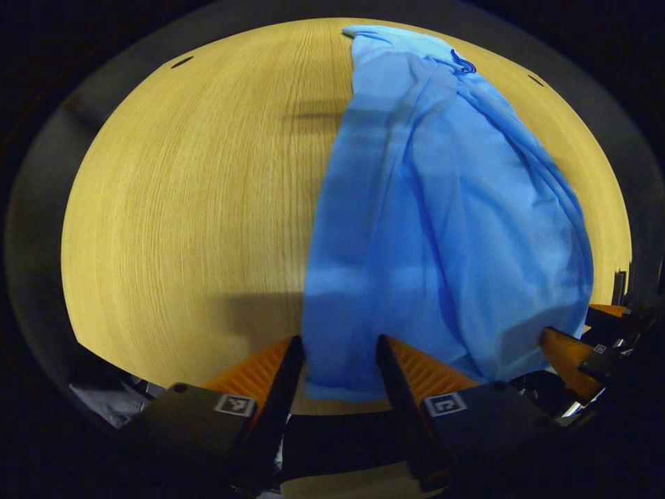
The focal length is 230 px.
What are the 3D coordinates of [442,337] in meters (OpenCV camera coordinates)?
(0.078, 0.071, 0.132)

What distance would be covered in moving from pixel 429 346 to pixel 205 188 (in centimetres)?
21.3

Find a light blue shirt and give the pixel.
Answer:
(437, 207)

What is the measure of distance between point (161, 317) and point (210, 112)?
225 mm

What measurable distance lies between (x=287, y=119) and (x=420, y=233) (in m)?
0.15

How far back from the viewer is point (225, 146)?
5.97 inches

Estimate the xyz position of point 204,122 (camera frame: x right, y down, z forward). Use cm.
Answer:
(-12.6, -14.2, 15.7)

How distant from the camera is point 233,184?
148 mm

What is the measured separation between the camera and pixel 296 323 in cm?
14.1

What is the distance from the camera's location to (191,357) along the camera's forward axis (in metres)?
0.14

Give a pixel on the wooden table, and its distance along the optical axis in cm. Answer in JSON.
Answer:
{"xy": [186, 207], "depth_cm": 14.7}

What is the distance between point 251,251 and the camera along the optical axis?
14.5 cm

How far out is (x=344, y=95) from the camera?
0.15 metres

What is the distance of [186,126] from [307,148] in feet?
0.48

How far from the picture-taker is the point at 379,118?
0.14m

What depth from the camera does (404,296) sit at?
0.14 meters
